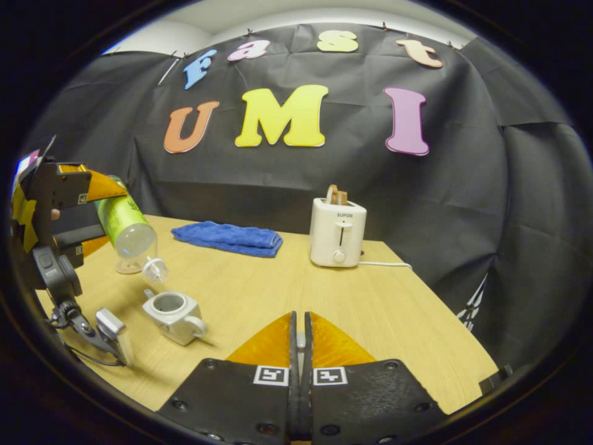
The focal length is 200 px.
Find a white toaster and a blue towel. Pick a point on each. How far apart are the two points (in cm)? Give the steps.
White toaster: pixel (336, 220), depth ~ 44.4 cm
Blue towel: pixel (254, 241), depth ~ 53.3 cm
Offset across the image ~ 22.1 cm
Depth offset = 53.3 - 44.4 = 8.9 cm
Distance = sqrt(offset across the image**2 + depth offset**2) = sqrt(22.1**2 + 8.9**2) = 23.8 cm
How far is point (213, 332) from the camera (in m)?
0.219
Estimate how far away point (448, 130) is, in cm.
48.7
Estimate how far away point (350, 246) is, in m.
0.461
